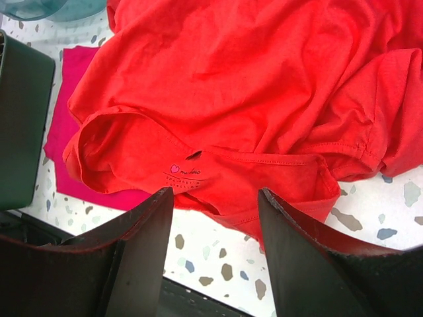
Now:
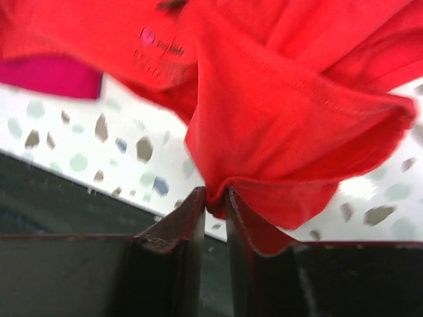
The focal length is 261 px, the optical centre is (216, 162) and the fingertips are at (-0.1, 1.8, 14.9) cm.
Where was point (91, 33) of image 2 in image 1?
[147, 175]
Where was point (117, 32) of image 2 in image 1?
[159, 171]
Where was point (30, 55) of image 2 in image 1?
[120, 191]
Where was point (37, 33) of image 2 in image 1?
[124, 181]
